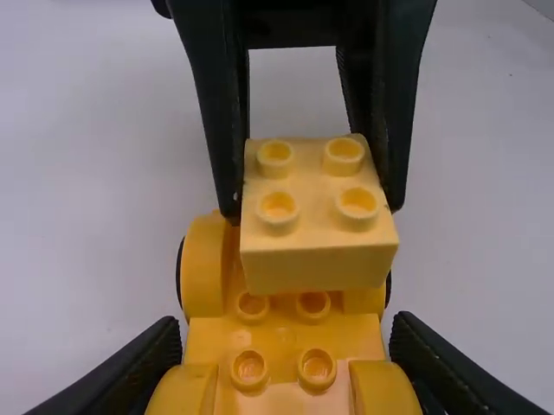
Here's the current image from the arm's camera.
<question>Figure out the distance from the fingertips to the pale yellow two-by-two block @ (320,234). Answer in millimeters. A rough figure will do.</question>
<answer>38</answer>
